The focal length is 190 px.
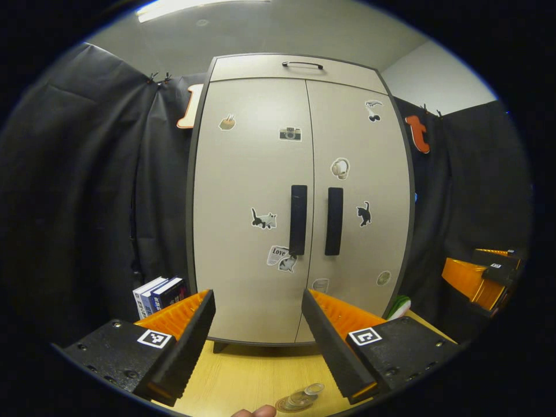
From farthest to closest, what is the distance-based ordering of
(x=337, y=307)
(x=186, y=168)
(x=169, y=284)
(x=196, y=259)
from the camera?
(x=186, y=168) > (x=169, y=284) > (x=196, y=259) > (x=337, y=307)

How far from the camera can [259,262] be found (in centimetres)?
36.1

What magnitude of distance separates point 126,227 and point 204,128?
2.002 ft

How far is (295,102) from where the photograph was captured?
359 mm

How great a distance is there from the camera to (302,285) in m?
0.366

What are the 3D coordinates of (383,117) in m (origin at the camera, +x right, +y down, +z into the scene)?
(0.282, -0.266, 0.370)

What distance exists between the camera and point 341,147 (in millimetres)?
365

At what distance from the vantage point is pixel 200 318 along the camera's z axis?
97 millimetres

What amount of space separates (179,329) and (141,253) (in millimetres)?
802

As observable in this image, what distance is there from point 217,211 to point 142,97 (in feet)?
2.730

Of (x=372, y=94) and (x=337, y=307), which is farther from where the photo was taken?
(x=372, y=94)

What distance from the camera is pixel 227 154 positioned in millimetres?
353

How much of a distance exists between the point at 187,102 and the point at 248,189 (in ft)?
2.378

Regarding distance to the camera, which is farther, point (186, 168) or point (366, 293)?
point (186, 168)

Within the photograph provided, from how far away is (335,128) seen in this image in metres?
0.364

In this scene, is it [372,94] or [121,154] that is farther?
[121,154]

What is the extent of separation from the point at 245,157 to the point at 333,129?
206 millimetres

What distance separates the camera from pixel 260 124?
1.166ft

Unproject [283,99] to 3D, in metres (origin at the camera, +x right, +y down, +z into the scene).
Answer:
(0.021, -0.281, 0.357)

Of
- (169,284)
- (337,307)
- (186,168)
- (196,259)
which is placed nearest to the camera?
(337,307)

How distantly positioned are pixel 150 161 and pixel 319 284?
834 millimetres

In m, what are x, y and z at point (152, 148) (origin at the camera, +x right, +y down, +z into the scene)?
(-0.559, -0.316, 0.655)

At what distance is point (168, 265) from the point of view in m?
0.712
